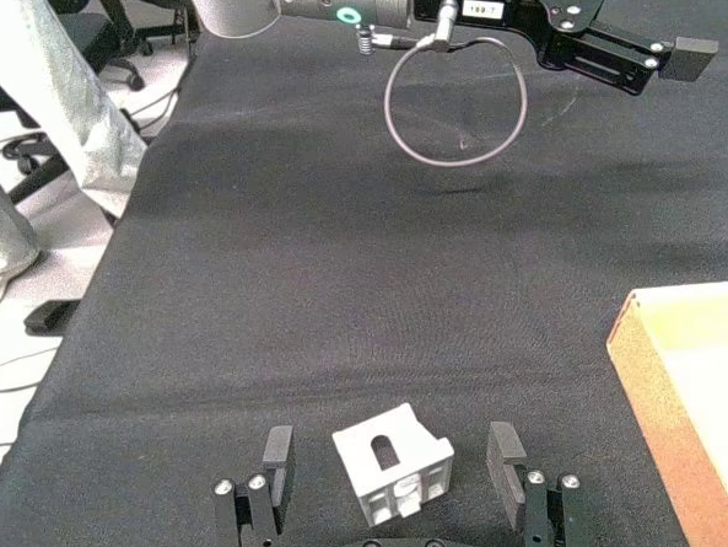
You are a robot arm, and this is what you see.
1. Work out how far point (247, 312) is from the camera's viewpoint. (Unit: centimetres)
26.0 centimetres
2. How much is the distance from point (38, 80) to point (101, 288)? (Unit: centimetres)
84.2 centimetres
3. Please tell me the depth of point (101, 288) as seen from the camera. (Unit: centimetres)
28.1 centimetres
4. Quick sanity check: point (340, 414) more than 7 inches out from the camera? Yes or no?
yes
